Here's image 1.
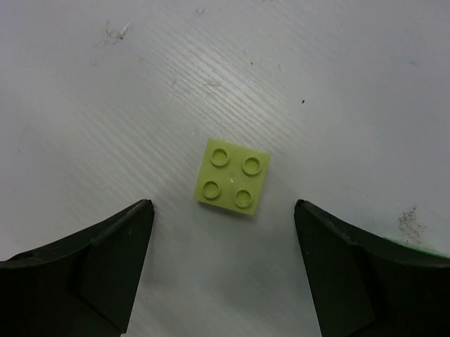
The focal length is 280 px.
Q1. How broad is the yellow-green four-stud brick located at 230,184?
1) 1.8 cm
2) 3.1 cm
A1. 2

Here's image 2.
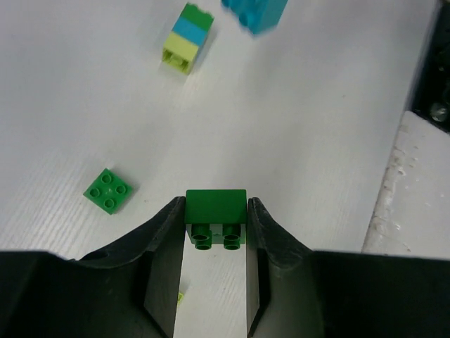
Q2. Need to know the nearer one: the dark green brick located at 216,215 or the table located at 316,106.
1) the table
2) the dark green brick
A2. 2

